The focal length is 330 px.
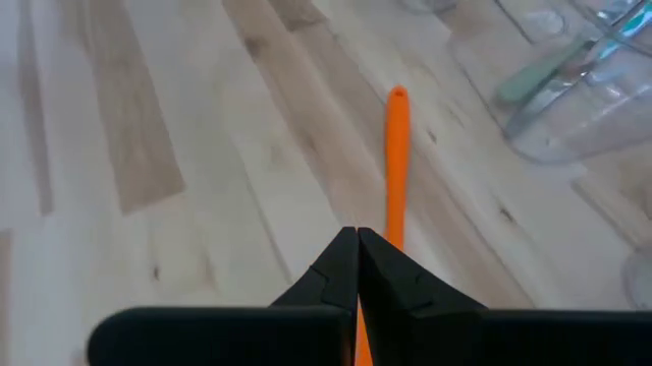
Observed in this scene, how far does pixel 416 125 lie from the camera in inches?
10.01

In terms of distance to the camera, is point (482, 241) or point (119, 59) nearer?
point (482, 241)

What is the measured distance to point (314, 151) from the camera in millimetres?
247

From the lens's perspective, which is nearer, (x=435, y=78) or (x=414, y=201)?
(x=414, y=201)

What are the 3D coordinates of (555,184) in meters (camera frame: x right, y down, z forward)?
(0.159, 0.000, 0.227)

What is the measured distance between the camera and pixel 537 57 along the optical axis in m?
0.279

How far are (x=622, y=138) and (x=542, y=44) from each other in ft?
0.342

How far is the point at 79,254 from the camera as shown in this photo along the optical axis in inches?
8.62

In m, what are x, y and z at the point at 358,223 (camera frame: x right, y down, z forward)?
(0.021, 0.026, 0.221)

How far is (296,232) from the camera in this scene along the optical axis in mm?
220

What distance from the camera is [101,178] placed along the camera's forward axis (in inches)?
9.66

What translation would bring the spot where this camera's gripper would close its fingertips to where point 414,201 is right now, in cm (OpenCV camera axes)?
(5.0, -0.7, 11.7)

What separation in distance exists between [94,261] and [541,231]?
0.965 ft

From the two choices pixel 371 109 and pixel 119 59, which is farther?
pixel 119 59

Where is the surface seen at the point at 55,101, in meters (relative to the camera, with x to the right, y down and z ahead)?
(-0.234, -0.072, 0.282)

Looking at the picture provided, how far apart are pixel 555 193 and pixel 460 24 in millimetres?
175

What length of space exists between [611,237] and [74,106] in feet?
1.363

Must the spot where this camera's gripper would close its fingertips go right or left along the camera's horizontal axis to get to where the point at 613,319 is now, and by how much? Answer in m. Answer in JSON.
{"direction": "right", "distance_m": 0.020}

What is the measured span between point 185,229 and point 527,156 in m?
0.247

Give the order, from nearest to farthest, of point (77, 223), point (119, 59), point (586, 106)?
point (77, 223) → point (586, 106) → point (119, 59)

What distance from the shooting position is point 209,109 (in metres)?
0.271

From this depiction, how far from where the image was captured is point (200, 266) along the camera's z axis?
0.695 feet

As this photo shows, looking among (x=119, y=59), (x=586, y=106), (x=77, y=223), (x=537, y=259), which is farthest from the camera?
(x=119, y=59)

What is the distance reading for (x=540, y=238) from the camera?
0.210m

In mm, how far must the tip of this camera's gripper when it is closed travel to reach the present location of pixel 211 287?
135

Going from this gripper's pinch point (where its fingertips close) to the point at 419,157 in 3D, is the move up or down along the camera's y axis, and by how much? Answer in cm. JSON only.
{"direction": "up", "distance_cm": 3.9}

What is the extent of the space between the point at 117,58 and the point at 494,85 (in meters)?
0.335
